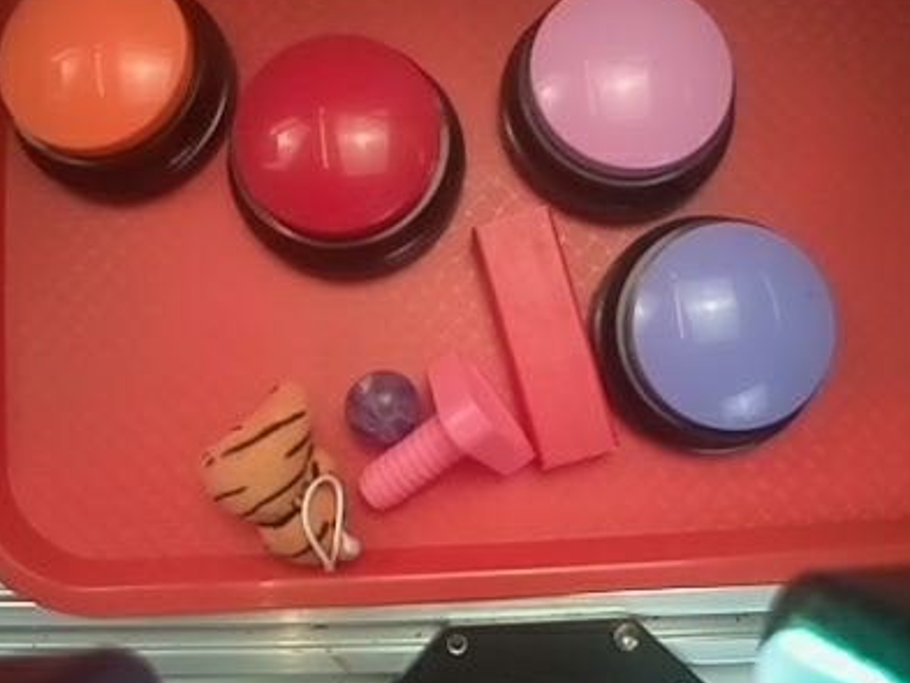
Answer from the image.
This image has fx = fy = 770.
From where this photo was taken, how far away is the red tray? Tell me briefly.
It's about 286 millimeters away.

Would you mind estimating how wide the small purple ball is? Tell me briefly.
Roughly 26 millimeters.

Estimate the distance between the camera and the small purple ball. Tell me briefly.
Close to 263 millimeters.

